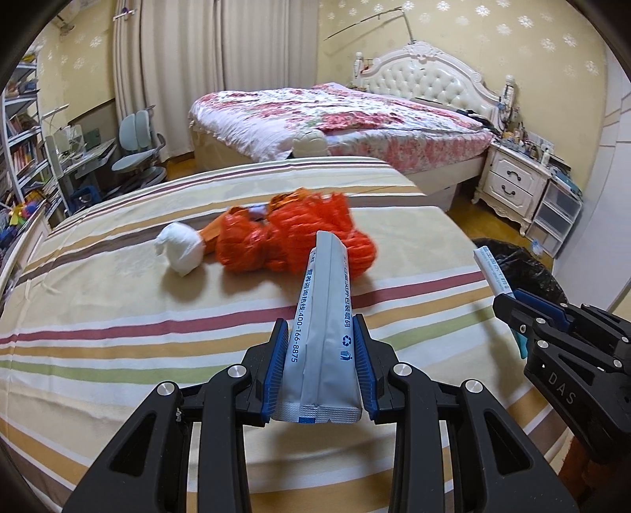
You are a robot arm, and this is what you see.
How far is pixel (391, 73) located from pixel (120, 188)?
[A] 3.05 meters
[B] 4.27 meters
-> A
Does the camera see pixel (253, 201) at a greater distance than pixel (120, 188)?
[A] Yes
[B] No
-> B
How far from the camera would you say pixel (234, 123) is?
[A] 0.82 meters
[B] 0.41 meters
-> A
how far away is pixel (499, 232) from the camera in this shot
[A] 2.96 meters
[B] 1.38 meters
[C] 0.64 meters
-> B
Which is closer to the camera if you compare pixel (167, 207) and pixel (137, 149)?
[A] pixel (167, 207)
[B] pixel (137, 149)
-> A
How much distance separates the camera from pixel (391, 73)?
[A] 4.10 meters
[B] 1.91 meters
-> B
